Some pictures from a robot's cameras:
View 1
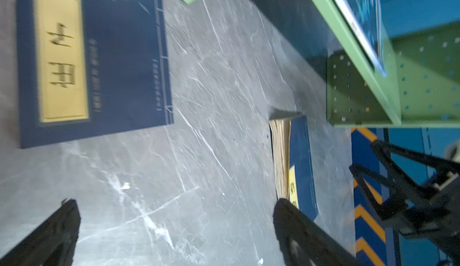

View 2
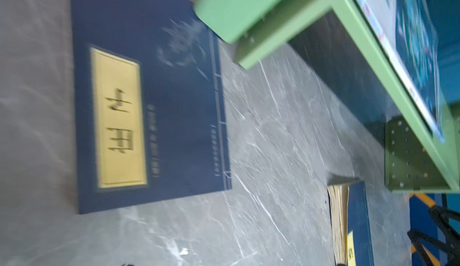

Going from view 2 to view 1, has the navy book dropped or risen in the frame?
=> risen
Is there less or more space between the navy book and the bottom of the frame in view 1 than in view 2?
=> more
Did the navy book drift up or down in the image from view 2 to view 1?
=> up
